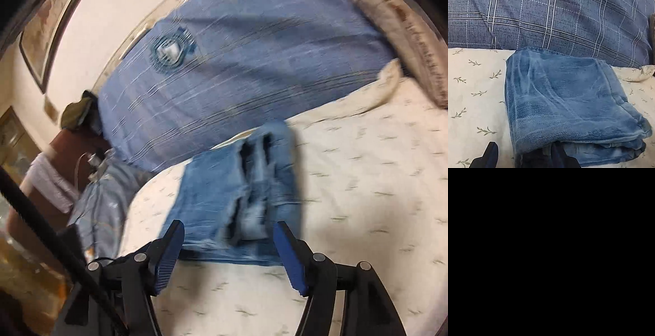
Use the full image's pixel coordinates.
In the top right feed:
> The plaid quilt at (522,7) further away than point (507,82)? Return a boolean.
True
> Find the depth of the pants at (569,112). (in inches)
6.3 inches
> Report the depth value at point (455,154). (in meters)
0.123 meters
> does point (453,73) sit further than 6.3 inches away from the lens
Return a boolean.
True
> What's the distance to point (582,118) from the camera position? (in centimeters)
15.8 centimeters
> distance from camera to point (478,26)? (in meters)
0.316 meters
